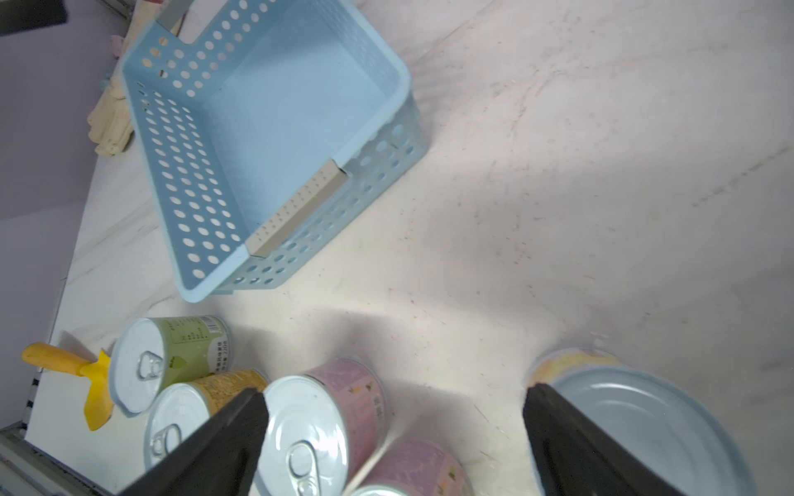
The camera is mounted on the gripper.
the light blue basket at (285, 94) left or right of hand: Left.
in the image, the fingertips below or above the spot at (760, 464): Above.
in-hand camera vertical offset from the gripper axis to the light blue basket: Up: 8.7 centimetres.
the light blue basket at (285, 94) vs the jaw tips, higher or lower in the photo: Higher.
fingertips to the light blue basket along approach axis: 29.0 centimetres.
